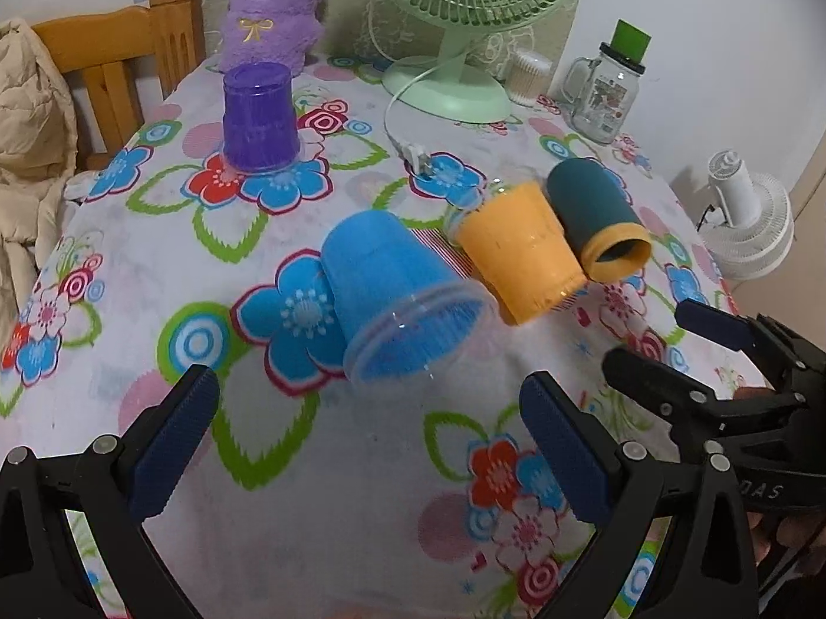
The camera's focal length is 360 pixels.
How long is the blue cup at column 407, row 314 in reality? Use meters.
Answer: 0.087m
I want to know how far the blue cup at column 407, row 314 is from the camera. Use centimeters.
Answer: 13.6cm
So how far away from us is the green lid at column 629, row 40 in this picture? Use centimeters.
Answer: 31.0cm
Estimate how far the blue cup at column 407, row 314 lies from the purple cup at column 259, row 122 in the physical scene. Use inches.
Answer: 7.6in
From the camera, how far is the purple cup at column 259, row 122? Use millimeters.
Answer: 249mm
